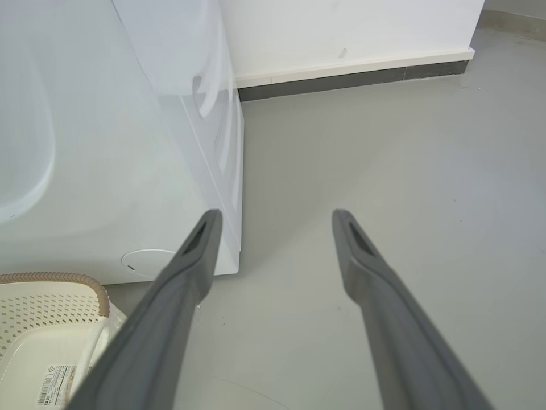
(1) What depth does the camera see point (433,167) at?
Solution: 62.5 centimetres
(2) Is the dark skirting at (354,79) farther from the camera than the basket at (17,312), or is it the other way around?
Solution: the dark skirting
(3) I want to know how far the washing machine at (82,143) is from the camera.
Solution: 24.9 centimetres
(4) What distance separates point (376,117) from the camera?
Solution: 75.8 centimetres
